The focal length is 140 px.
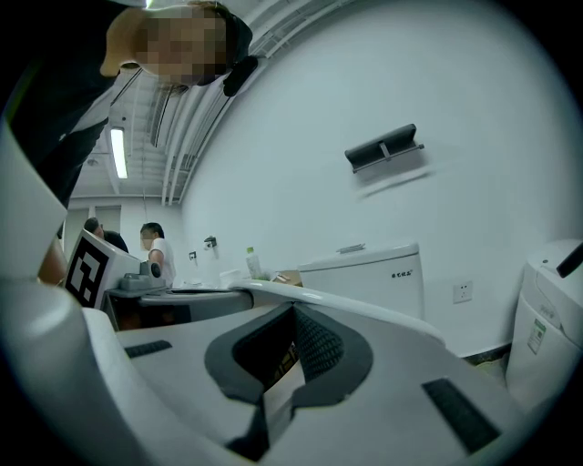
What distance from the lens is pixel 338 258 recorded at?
36.8 centimetres

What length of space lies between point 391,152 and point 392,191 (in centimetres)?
16.1

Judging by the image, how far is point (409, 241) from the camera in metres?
0.271

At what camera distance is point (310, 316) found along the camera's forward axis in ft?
0.264

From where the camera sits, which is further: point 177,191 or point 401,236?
point 177,191

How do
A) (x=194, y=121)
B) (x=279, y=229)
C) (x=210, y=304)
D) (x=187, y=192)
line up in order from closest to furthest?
(x=210, y=304), (x=279, y=229), (x=194, y=121), (x=187, y=192)

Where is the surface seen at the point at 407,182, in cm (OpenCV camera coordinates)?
(43.5, -19.6, 41.5)

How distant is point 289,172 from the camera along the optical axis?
2.504ft

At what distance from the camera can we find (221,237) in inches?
54.37

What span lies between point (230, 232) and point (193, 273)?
208.3cm

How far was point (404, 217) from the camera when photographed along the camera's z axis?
43.6 cm

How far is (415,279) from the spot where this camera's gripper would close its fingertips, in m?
0.320

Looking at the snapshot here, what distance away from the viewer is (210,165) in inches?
61.20

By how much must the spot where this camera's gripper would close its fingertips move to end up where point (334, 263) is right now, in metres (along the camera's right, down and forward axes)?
(0.123, 0.030, 0.265)

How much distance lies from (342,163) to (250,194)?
716mm

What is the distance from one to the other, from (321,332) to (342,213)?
0.580m

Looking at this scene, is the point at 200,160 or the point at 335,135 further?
the point at 200,160

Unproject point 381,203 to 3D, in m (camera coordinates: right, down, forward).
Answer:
(0.351, -0.121, 0.486)

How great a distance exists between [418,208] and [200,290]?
649 mm

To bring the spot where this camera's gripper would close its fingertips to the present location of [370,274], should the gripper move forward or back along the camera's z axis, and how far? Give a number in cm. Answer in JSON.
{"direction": "forward", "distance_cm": 20.2}

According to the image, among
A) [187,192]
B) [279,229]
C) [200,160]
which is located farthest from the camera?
[187,192]

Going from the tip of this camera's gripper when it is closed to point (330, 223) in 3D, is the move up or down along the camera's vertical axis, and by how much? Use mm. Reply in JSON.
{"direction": "up", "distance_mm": 102}

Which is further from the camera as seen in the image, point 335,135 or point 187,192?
point 187,192

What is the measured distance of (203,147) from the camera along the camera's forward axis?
1.639m

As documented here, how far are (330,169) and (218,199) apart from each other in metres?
1.290

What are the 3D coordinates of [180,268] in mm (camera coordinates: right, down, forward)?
(-2578, 808, 2582)

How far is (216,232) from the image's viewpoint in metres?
1.476
